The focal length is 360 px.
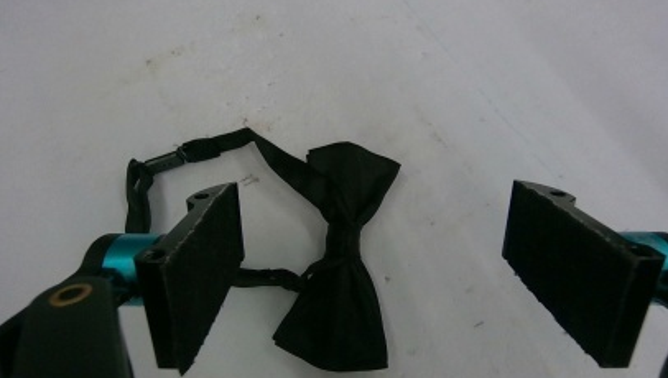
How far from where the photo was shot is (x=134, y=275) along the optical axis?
0.071 meters

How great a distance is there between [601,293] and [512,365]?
10.1 centimetres

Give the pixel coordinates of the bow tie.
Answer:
[339, 263]

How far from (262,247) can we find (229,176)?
0.041 metres

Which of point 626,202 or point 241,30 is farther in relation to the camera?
point 241,30

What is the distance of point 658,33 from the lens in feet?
0.708

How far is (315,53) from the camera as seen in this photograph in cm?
21.1

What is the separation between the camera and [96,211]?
0.582ft

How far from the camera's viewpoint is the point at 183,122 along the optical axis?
0.639 feet

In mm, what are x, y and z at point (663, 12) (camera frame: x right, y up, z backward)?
(206, 111, -222)

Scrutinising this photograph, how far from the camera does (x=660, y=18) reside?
22.0 cm

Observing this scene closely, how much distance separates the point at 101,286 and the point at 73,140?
17.1 centimetres

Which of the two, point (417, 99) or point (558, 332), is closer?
point (558, 332)

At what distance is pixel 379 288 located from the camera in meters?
0.164

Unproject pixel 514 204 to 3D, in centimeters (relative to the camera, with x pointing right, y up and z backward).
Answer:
(5.2, -0.5, -10.3)

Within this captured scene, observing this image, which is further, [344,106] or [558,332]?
[344,106]

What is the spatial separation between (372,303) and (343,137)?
0.087 metres

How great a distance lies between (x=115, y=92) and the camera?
20.2 centimetres
